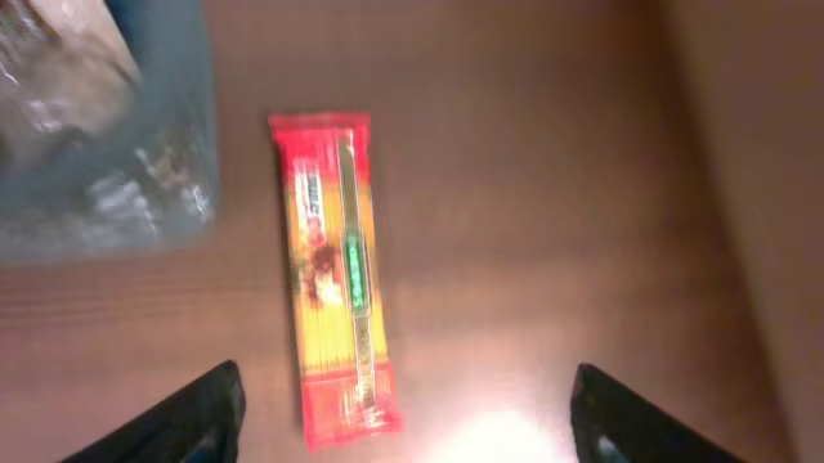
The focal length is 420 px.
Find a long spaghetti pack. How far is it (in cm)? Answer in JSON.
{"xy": [348, 390], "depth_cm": 38.1}
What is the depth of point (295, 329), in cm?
41.0
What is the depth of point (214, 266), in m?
0.408
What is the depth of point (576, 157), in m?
0.523
